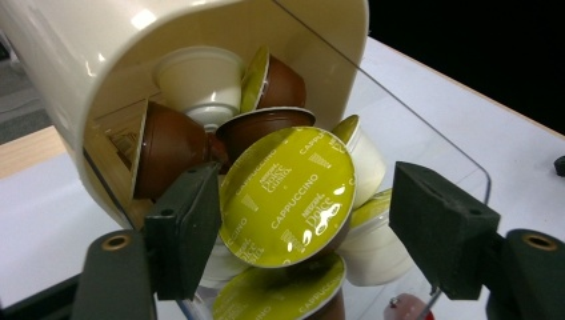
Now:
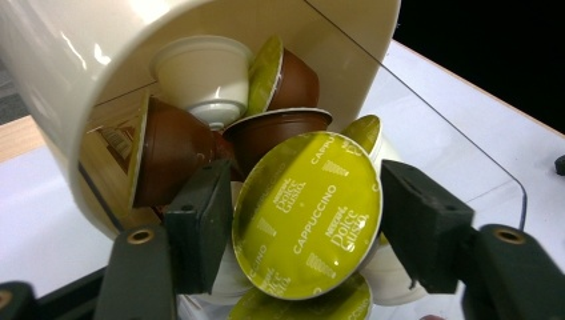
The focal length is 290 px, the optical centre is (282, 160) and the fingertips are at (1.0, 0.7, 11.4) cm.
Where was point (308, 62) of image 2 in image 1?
[295, 68]
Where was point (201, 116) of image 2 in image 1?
[197, 118]
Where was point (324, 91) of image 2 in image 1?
[311, 94]
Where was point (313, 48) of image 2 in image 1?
[300, 56]
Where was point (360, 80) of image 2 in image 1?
[343, 84]
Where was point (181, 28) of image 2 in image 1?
[180, 40]
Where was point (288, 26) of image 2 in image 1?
[276, 36]
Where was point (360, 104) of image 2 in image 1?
[344, 106]
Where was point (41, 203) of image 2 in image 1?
[58, 205]
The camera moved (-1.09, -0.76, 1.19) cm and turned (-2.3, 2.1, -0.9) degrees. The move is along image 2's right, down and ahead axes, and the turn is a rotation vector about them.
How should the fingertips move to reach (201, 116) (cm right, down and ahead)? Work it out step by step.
Match in image 1: (197, 118)
Lens distortion: small
Without the rotation = (197, 118) rotated by (2.3, -2.1, 0.9) degrees = (185, 104)
Parallax in x = 185 - 201 = -16 px
Pixels from centre = 185 - 282 = -97 px
Depth = (focal length * move right - pixels from centre * move ahead) / parallax = (290 * (-1.09) - (-97) * 1.19) / (-16) = (-316.1 - (-115.43)) / (-16) = -200.67 / (-16) = 12.5 cm
Right of the camera = (x - centre x) * depth / focal length = (201 - 282) * 12.5 / 290 = -3.5 cm
Down from the camera = (y - centre y) * depth / focal length = (116 - 160) * 12.5 / 290 = -1.9 cm
Offset = (right, down, depth) - fingertips = (-3.5, -1.9, 12.5) - (1.0, 0.7, 11.4) = (-4.5, -2.6, 1.1) cm
Between the fingers? no
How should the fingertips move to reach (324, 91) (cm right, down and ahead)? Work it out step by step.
Match in image 1: (311, 94)
Lens distortion: small
Without the rotation = (311, 94) rotated by (2.3, -2.1, 0.9) degrees = (302, 82)
Parallax in x = 302 - 324 = -22 px
Pixels from centre = 302 - 282 = 20 px
Depth = (focal length * move right - pixels from centre * move ahead) / parallax = (290 * (-1.09) - 20 * 1.19) / (-22) = (-316.1 - 23.8) / (-22) = -339.9 / (-22) = 15.4 cm
Right of the camera = (x - centre x) * depth / focal length = (324 - 282) * 15.4 / 290 = 2.2 cm
Down from the camera = (y - centre y) * depth / focal length = (91 - 160) * 15.4 / 290 = -3.7 cm
Offset = (right, down, depth) - fingertips = (2.2, -3.7, 15.4) - (1.0, 0.7, 11.4) = (1.2, -4.4, 4.0) cm
Between the fingers? no
